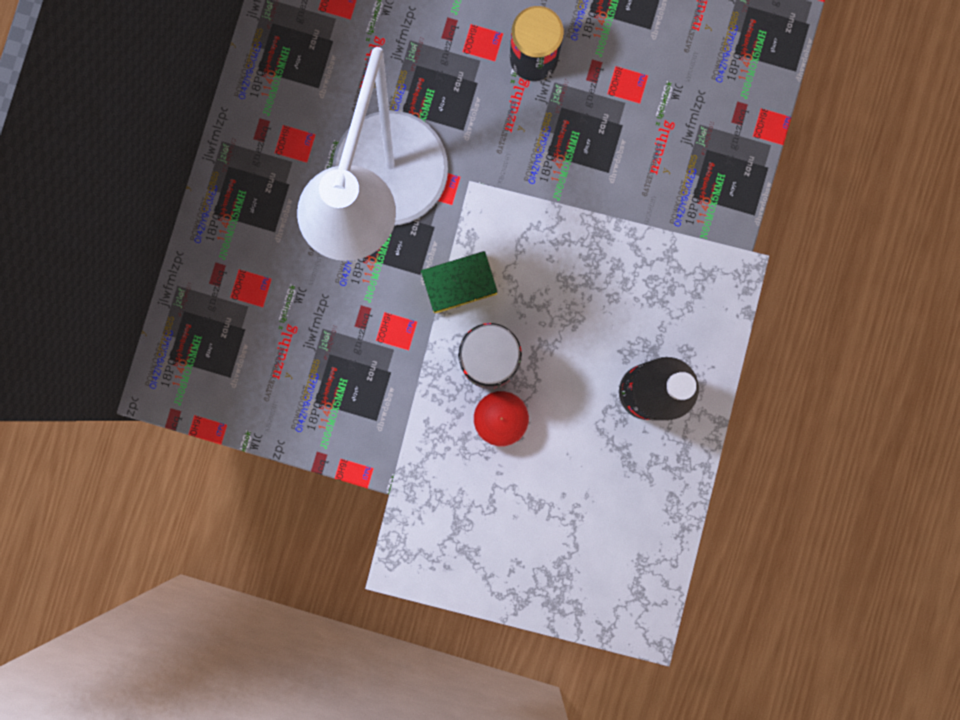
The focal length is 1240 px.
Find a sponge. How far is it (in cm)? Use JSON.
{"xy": [459, 282], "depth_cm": 164.6}
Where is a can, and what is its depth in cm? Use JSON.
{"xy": [535, 43], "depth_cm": 157.0}
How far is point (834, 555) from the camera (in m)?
2.493
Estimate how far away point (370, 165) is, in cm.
166.8
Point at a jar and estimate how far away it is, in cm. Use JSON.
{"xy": [489, 355], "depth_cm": 152.4}
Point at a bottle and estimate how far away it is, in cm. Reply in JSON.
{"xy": [659, 389], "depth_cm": 143.4}
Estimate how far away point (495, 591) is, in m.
1.657
